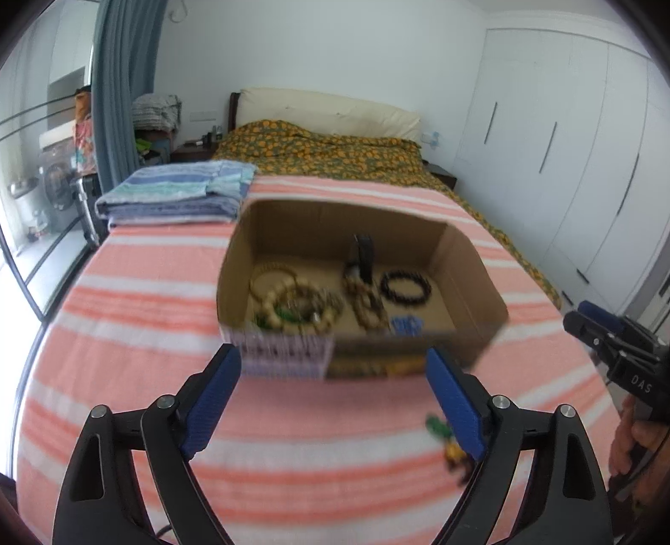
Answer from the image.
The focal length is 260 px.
For this image, determine the depth of point (312, 405).
A) 11 centimetres
B) 22 centimetres

B

How far away from the viewer does point (177, 340) sit?
A) 16 centimetres
B) 24 centimetres

B

Need the camera-distance difference: point (407, 194) minus point (208, 319).
A) 84 centimetres
B) 164 centimetres
C) 43 centimetres
D) 22 centimetres

C

Out of point (146, 270) and point (134, 171), which is closer in?
A) point (146, 270)
B) point (134, 171)

A

Tell me how far it is between point (177, 340) and point (407, 194).
A) 113 centimetres
B) 66 centimetres

B

Find the distance between point (197, 317) and the camera.
A) 18 centimetres
B) 27 centimetres

B

